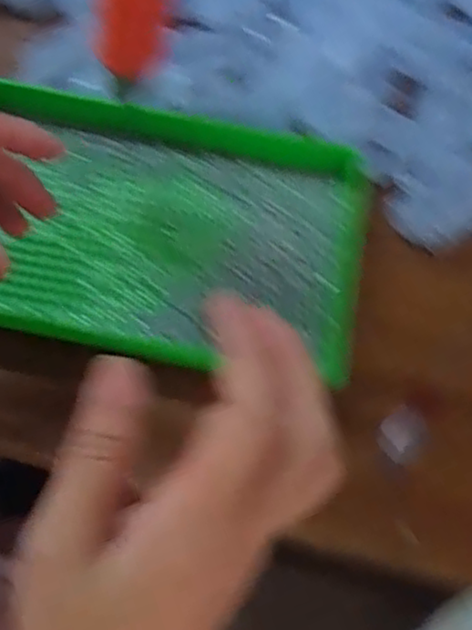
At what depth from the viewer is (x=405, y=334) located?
43.5 centimetres

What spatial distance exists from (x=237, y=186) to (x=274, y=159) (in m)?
0.030

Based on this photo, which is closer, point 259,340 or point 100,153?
point 259,340

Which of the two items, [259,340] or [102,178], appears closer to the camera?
[259,340]

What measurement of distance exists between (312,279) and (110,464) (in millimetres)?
233

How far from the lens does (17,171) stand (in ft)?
0.957

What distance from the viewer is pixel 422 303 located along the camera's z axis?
1.448 ft

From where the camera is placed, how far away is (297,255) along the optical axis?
43.7cm

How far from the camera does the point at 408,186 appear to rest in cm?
44.8

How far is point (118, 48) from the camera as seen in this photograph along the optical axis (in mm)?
312

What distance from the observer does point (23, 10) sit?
475mm

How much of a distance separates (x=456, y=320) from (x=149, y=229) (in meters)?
0.193

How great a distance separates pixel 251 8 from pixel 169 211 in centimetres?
14.9

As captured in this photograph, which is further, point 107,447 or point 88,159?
point 88,159

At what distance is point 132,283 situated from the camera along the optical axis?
42.3 cm

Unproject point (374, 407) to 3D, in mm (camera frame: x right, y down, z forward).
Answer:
(78, 52, 418)

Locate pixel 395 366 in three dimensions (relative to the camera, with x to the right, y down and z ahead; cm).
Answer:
(9.3, 2.9, 43.1)

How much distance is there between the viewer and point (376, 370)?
42.7cm

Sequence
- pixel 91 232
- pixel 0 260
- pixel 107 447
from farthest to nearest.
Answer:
1. pixel 91 232
2. pixel 0 260
3. pixel 107 447

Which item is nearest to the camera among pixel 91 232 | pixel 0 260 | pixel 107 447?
pixel 107 447

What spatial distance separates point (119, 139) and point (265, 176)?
95 mm

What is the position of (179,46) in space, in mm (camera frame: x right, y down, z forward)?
(-36, -176, 457)

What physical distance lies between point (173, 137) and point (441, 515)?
0.268m
